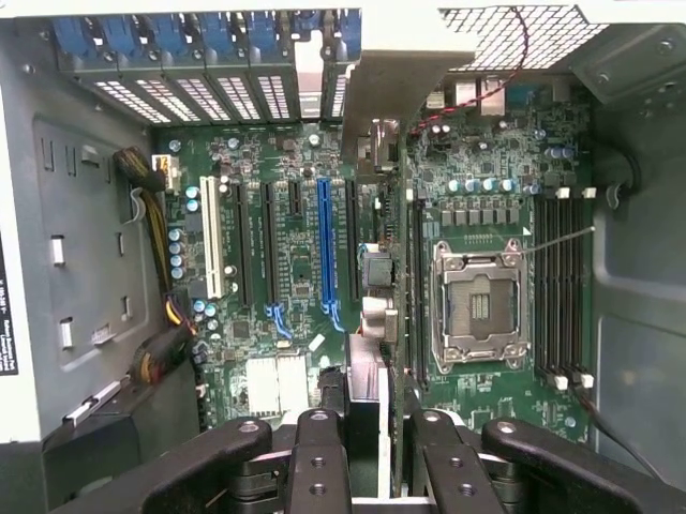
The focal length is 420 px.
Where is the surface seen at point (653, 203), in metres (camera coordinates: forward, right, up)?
(0.269, 0.201, 0.038)

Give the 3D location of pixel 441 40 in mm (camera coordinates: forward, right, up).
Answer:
(84, 20, 45)

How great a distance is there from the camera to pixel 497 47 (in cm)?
23.6

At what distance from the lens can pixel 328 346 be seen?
0.317 metres

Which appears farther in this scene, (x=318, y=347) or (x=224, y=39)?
(x=318, y=347)

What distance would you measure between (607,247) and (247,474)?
1.039ft

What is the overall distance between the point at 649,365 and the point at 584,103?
193 millimetres

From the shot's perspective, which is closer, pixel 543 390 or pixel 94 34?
pixel 94 34

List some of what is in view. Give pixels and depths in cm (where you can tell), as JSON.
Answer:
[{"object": "gpu", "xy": [375, 269]}, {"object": "CPU socket", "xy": [477, 301], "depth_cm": 31.9}]

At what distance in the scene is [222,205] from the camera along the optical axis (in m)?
0.303

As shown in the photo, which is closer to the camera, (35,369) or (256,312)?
(35,369)

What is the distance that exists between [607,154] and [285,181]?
0.234 m

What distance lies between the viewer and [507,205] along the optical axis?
31.6cm

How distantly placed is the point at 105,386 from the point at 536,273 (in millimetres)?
296

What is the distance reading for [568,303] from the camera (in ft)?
1.064

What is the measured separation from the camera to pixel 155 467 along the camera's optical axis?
0.274 ft

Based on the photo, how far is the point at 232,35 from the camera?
18.8cm

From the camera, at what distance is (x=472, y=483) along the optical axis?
7.7 cm
